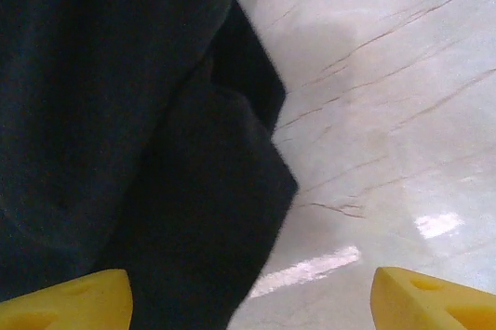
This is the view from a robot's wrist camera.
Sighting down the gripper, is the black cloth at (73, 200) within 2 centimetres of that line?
no
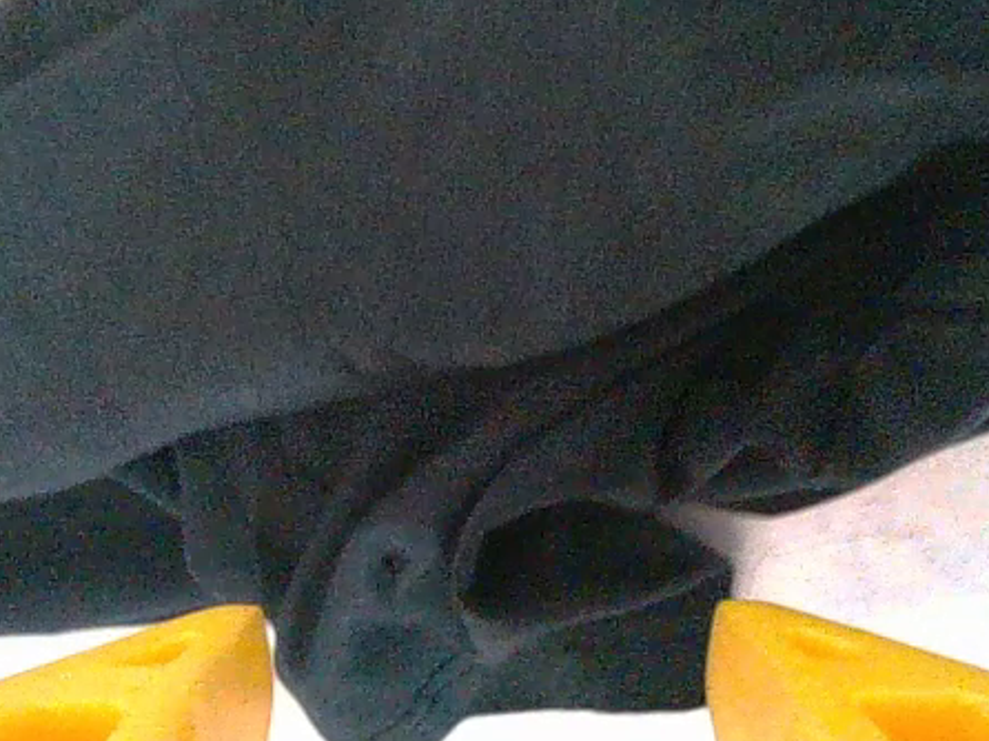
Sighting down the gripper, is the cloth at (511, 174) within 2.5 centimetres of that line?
no
